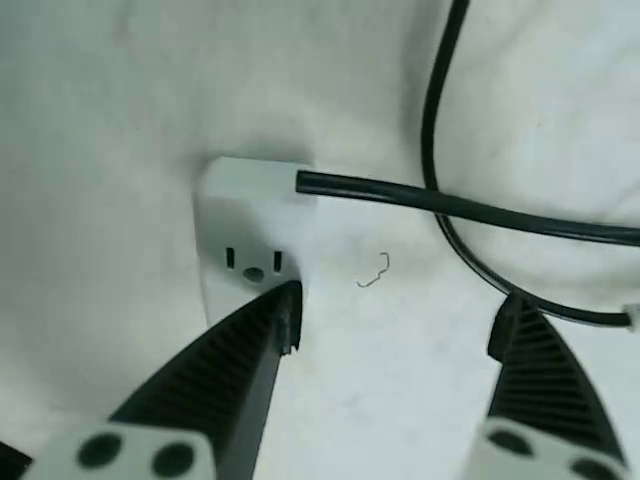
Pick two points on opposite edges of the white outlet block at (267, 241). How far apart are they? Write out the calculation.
True size ≈ 3.3 cm
Edge pixels: (197, 241), (309, 241)
Apparent size = 309 - 197 = 112 px
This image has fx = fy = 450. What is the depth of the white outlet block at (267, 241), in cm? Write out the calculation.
Distance = focal length · true size / apparent size = 450 · 3.3 / 112 = 13.3 cm
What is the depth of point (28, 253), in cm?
14.1
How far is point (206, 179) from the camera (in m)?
0.119
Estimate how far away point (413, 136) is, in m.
0.112
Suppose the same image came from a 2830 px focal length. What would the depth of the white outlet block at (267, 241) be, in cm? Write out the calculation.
Distance = focal length · true size / apparent size = 2830 · 3.3 / 112 = 83.4 cm
